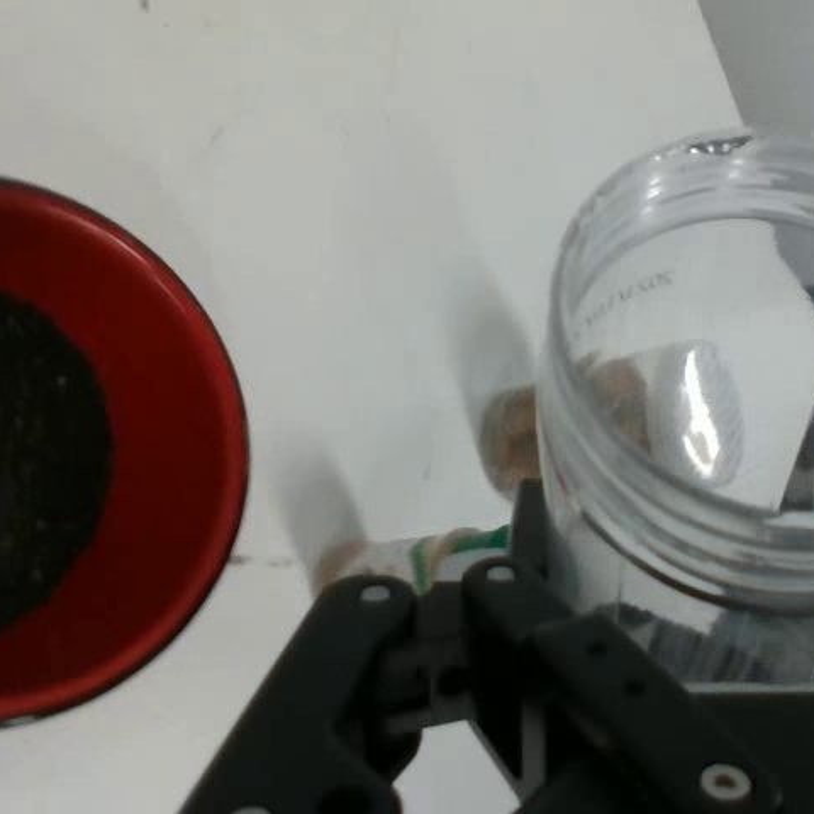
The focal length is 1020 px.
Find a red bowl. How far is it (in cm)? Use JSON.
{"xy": [182, 494], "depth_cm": 34.8}
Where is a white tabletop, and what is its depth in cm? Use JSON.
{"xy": [389, 221], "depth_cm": 50.5}
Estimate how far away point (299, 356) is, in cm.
45.0
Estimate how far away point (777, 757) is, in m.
0.106
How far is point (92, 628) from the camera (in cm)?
32.1
